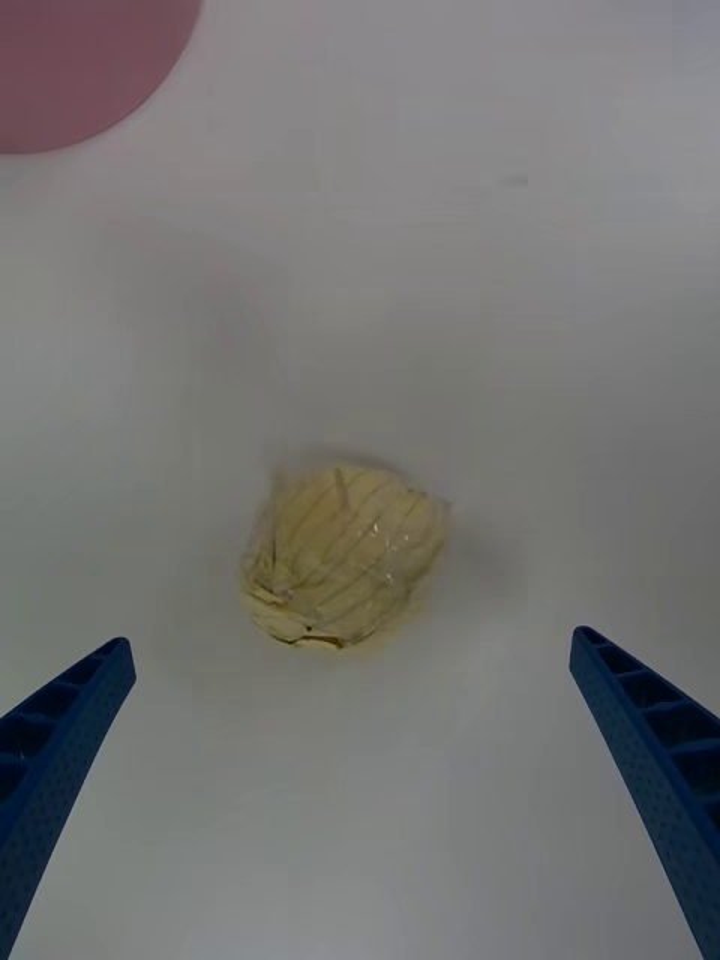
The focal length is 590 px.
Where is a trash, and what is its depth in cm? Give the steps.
Location: (345, 555)
Edges: (303, 646), (377, 467)
Size in pixels = sqrt((377 - 303)^2 + (646 - 467)^2) = 194 px
Physical size: about 6.1 cm
Depth = focal length * physical size / size in pixels = 590 * 6.1 / 194 = 18.6 cm
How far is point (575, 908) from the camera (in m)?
0.23
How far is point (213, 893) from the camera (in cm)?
23.3
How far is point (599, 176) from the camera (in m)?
0.23
